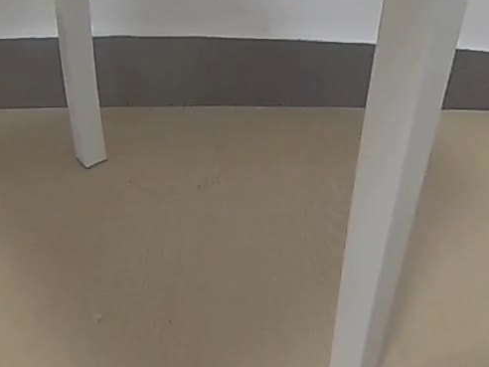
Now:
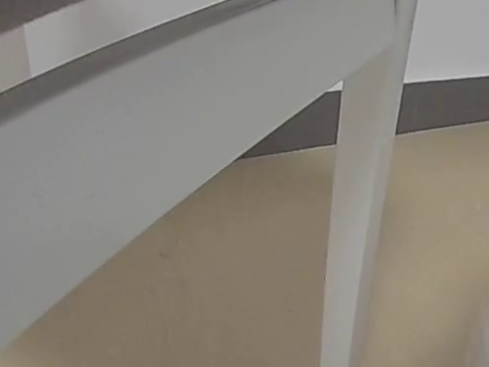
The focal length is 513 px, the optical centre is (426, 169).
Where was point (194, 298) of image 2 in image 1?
[220, 240]
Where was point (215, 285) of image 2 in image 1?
[247, 231]
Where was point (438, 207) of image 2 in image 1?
out of view
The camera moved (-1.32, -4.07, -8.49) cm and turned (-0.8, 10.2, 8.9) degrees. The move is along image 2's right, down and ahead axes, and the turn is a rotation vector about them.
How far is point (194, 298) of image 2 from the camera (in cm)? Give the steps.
Same point in image 1: (220, 240)
Lens distortion: too large to triangulate
Depth by eye ≈ 50.1 cm
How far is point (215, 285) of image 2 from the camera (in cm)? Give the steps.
Same point in image 1: (247, 231)
Lens distortion: too large to triangulate
Depth by eye ≈ 52.0 cm
